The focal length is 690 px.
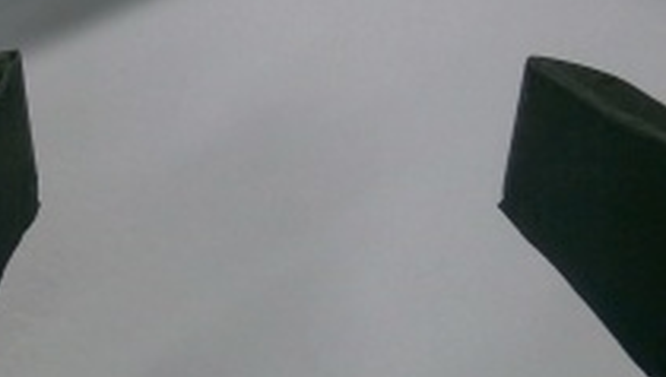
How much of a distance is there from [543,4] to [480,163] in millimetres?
78

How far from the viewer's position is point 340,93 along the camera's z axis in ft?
0.756

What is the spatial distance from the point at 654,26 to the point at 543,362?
0.470ft

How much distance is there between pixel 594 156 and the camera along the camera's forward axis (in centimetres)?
9.5

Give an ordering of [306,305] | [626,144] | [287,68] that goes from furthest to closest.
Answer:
[287,68] > [306,305] > [626,144]

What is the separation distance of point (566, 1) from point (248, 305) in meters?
0.171

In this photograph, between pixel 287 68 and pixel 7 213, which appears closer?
pixel 7 213

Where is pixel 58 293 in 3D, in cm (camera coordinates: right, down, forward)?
(-7.5, 2.9, 18.2)

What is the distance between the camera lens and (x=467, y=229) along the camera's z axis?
8.72 inches

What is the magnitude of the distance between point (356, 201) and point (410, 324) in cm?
3.9

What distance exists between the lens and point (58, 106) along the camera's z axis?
0.204 meters

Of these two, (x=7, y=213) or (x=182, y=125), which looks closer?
(x=7, y=213)

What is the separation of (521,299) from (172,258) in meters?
0.103

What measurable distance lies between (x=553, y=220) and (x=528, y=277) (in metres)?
0.120

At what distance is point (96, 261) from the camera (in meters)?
0.189

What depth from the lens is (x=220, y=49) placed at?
0.226 meters

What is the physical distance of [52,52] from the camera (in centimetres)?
21.0

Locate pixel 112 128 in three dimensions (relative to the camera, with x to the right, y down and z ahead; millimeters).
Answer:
(-68, -18, 206)

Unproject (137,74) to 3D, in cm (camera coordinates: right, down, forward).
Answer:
(-6.3, -3.7, 21.5)

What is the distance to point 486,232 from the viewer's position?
222 mm

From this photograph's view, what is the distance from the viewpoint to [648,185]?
0.287ft

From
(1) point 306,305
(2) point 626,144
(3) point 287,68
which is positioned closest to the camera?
(2) point 626,144

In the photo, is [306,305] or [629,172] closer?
[629,172]
